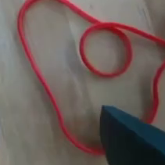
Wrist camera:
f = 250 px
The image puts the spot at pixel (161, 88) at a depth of 11.1 cm.
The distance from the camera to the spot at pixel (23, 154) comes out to 11.6 cm.
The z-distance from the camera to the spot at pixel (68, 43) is 11.2 cm.
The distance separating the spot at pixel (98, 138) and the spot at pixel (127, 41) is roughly 4.3 cm.
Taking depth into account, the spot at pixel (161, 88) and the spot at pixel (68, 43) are 4.2 cm apart.
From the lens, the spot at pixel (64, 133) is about 11.4 cm away.
